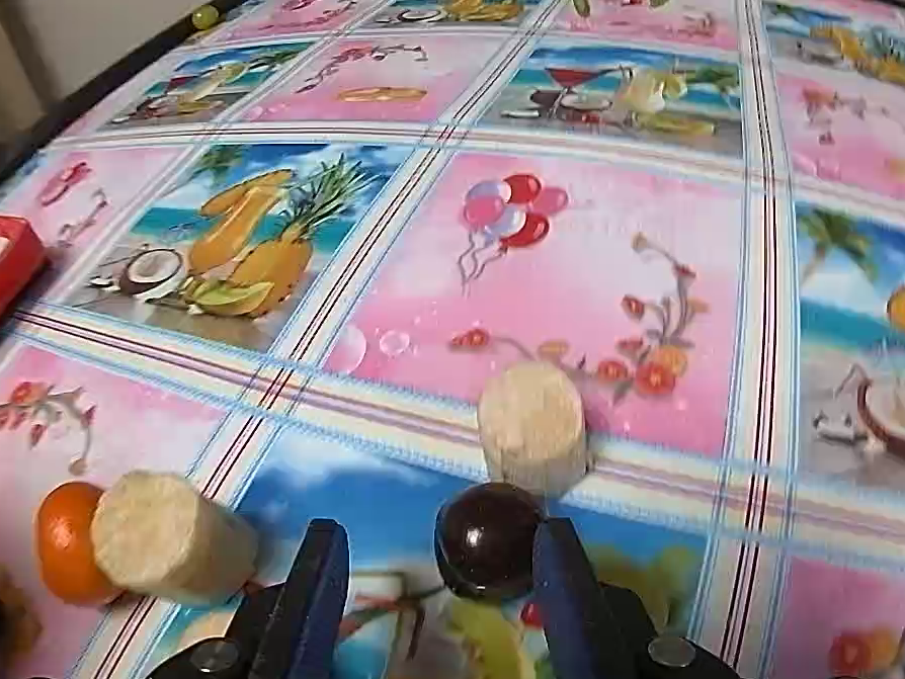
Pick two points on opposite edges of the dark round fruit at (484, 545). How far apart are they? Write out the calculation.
Physical size ≈ 2.8 cm
Opposite edges: (476, 600), (495, 483)
Size in pixels = √((495 − 476)² + (600 − 483)²) = 119 px
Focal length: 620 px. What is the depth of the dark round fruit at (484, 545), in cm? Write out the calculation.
Depth = focal length × physical size ÷ size in pixels = 620 × 2.8 ÷ 119 = 14.6 cm
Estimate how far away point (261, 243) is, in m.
0.247
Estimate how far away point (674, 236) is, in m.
0.214
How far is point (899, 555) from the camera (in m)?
0.127
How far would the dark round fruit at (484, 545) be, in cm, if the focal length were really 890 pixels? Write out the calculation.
Depth = focal length × physical size ÷ size in pixels = 890 × 2.8 ÷ 119 = 20.9 cm
